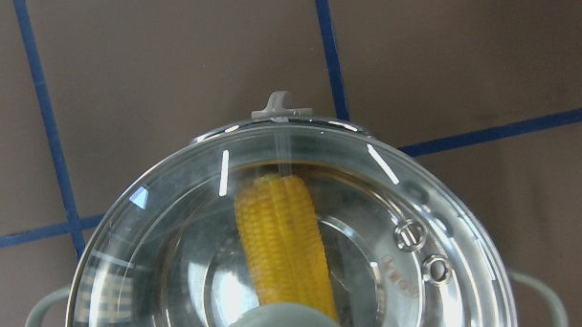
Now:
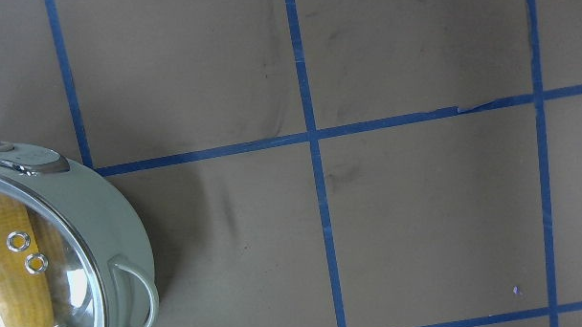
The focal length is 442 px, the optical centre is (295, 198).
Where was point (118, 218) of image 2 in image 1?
hidden
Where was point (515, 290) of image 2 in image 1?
out of view
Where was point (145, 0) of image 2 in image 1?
out of view
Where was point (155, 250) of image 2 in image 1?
hidden
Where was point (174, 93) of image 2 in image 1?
[471, 50]
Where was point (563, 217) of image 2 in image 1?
out of view
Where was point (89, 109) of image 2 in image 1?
[355, 77]
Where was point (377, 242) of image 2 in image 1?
out of view
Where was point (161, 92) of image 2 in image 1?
[453, 49]
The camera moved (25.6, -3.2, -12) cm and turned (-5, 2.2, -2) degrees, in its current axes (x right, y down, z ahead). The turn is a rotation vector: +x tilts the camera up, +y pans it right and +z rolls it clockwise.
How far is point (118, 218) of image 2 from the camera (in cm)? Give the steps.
Match in image 1: hidden, so can't triangulate
Estimated depth ≈ 41.5 cm
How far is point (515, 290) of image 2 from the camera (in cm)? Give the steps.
Match in image 1: out of view, so can't triangulate
Estimated depth ≈ 49.0 cm
